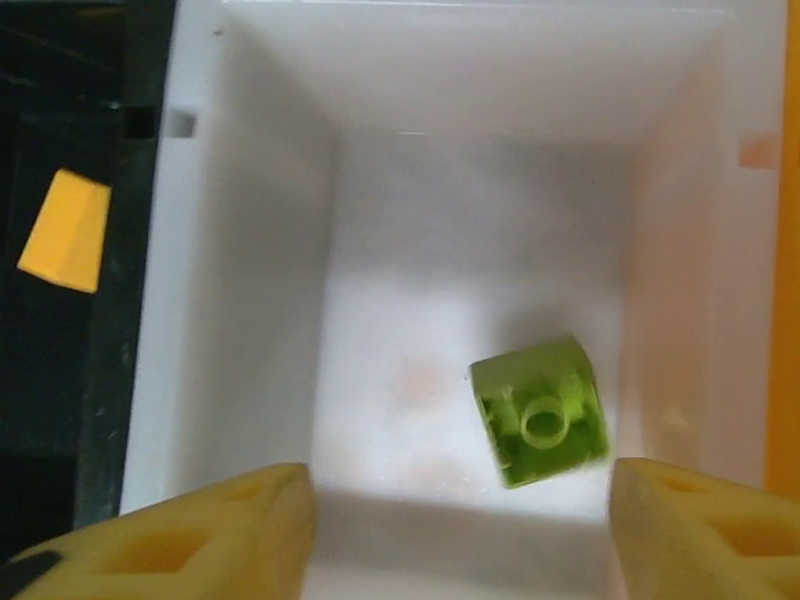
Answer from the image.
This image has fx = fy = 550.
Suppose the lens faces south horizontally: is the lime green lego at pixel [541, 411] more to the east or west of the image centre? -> west
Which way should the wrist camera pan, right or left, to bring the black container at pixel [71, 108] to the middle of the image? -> left
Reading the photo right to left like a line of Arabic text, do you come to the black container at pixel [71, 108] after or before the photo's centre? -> after
